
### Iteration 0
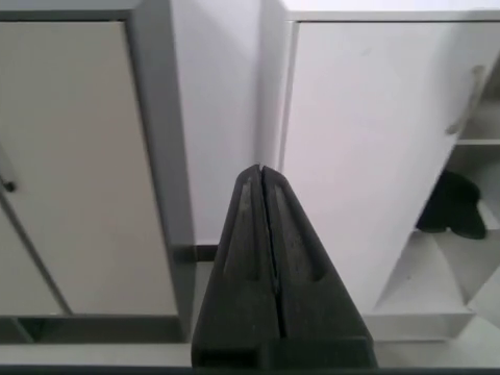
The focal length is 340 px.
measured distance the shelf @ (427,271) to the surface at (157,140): 0.766 metres

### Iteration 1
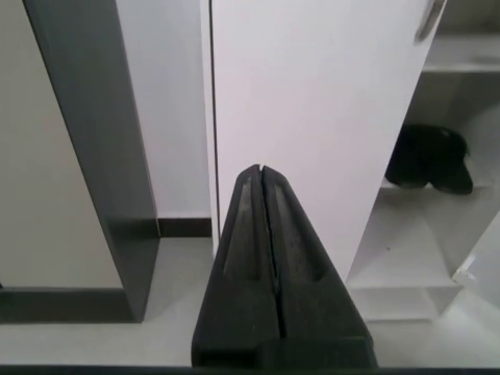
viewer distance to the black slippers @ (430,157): 0.653 metres
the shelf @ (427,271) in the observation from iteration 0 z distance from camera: 0.897 metres
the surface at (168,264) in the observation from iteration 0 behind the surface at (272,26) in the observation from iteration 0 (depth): 0.150 metres

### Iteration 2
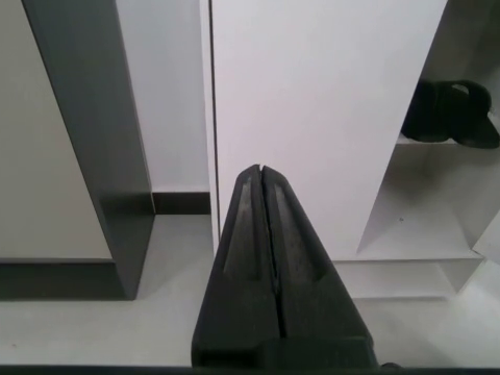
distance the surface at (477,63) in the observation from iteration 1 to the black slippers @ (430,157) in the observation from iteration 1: 0.199 metres
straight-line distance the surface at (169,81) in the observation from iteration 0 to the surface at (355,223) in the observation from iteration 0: 0.396 metres
